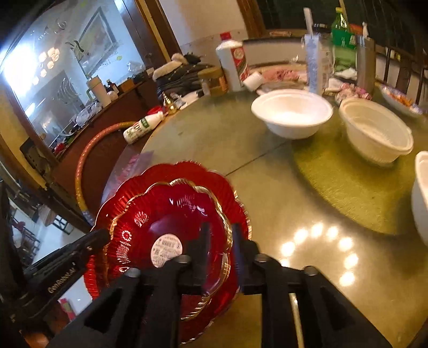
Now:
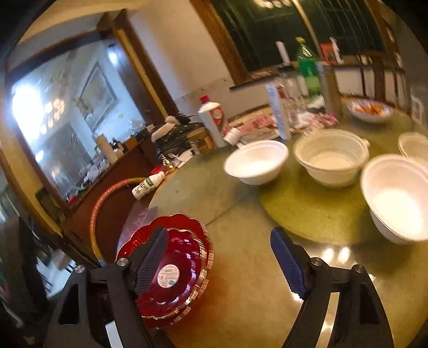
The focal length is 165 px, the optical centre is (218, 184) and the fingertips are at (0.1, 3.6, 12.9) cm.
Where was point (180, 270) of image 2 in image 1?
[183, 244]
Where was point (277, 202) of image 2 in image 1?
[314, 164]
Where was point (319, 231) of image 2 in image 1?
[361, 211]
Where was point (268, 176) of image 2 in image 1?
[307, 131]
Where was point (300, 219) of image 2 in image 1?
[340, 191]
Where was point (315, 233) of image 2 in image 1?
[358, 212]
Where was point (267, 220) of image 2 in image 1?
[299, 184]
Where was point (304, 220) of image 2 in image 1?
[345, 193]
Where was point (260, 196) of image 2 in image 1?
[293, 153]
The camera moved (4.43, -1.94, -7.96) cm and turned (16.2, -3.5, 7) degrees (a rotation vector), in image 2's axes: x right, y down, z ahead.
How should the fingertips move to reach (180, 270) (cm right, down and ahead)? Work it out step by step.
Same point in image 1: (183, 244)
Lens distortion: too large to triangulate
Depth ≈ 22.4 cm
Right of the camera ≈ -5.9 cm
Down from the camera ≈ 13.2 cm
From the fingertips = (right, down, depth) - fingertips = (-5.9, 13.2, 22.4) - (0.1, 3.6, 12.9) = (-6.0, 9.6, 9.5) cm
If I closed now, would that point be between the fingertips? no
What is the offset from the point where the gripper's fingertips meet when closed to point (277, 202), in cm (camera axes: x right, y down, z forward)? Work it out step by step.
Same point in image 1: (314, 164)
Lens distortion: too large to triangulate
Depth ≈ 27.9 cm
Right of the camera ≈ 10.5 cm
Down from the camera ≈ 3.2 cm
From the fingertips = (right, down, depth) - fingertips = (10.5, 3.2, 27.9) - (0.1, 3.6, 12.9) = (10.4, -0.4, 15.0) cm
If I closed now, would that point be between the fingertips? no
